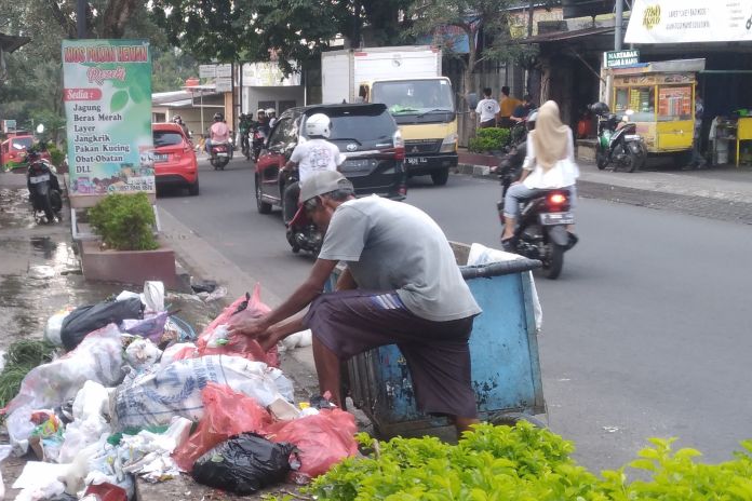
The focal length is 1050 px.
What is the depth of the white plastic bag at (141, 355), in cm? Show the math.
Opposite edges: (124, 352), (161, 352)
Actual size ≈ 23.6 cm
Apparent size = 161 - 124 = 37 px
Distance = focal length × actual size / apparent size = 1050 × 23.6 / 37 = 669.7 cm
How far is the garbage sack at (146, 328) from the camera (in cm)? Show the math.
Opposite edges: (118, 327), (168, 316)
Actual size ≈ 35.0 cm
Apparent size = √((168 - 118)² + (327 - 316)²) = 51 px
Distance = focal length × actual size / apparent size = 1050 × 35.0 / 51 = 720.6 cm
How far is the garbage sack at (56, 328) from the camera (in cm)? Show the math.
Opposite edges: (71, 307), (57, 346)
Actual size ≈ 29.7 cm
Apparent size = √((71 - 57)² + (346 - 307)²) = 41 px
Distance = focal length × actual size / apparent size = 1050 × 29.7 / 41 = 760.6 cm
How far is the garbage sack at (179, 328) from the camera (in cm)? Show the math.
Opposite edges: (167, 318), (196, 337)
Actual size ≈ 25.0 cm
Apparent size = √((196 - 167)² + (337 - 318)²) = 35 px
Distance = focal length × actual size / apparent size = 1050 × 25.0 / 35 = 750.0 cm
